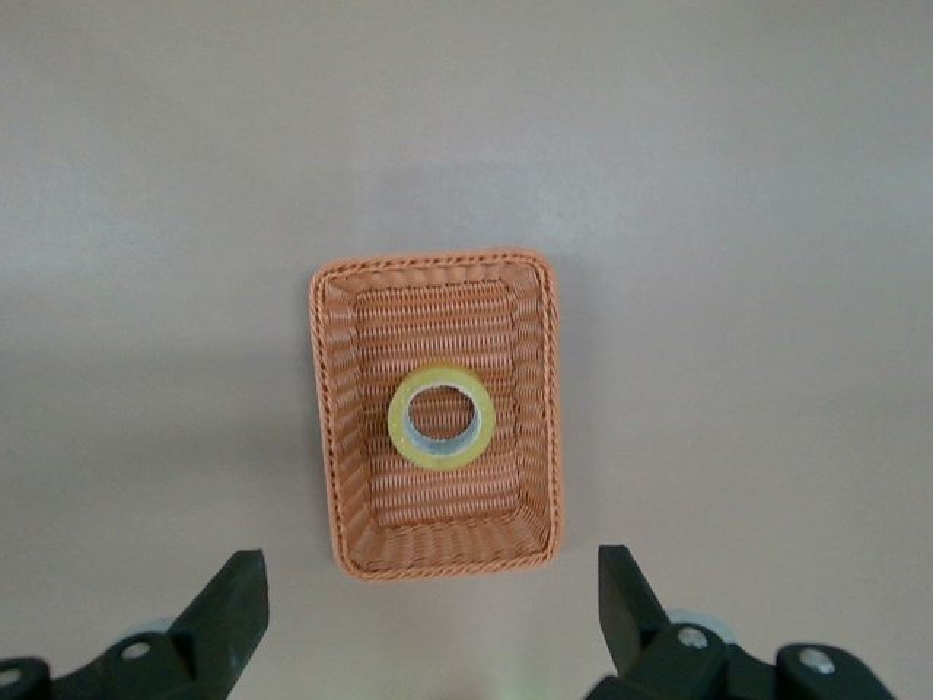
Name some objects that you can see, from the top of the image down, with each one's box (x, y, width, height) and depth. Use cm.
brown wicker basket: [309, 249, 254, 331]; 61.9 cm
yellow tape roll: [388, 362, 108, 109]; 60.8 cm

